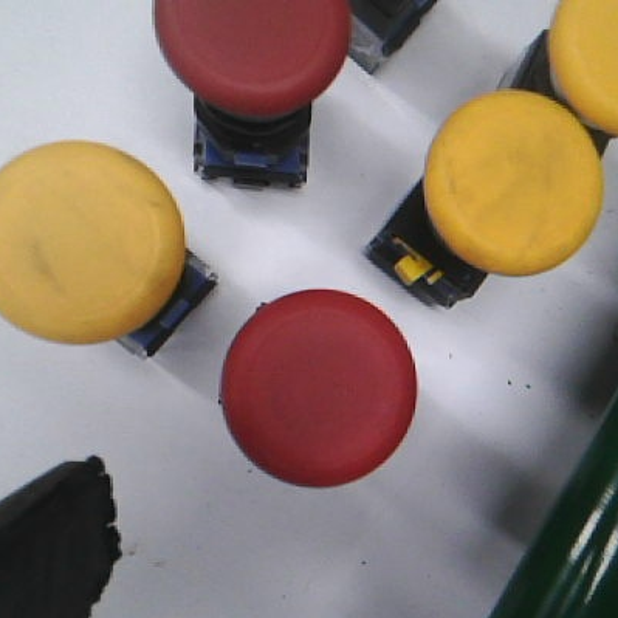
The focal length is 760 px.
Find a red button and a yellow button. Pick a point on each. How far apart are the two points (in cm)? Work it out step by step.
Red button: at (318, 383), depth ≈ 14.5 cm
Yellow button: at (515, 171), depth ≈ 15.5 cm
Difference across the image ≈ 5.8 cm
Depth difference = 15.5 − 14.5 = 1.0 cm
Distance = √(difference across the image² + depth difference²) = √(5.8² + 1.0²) = 5.9 cm
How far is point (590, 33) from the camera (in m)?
0.160
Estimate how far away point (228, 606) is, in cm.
21.3
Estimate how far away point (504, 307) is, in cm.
23.1
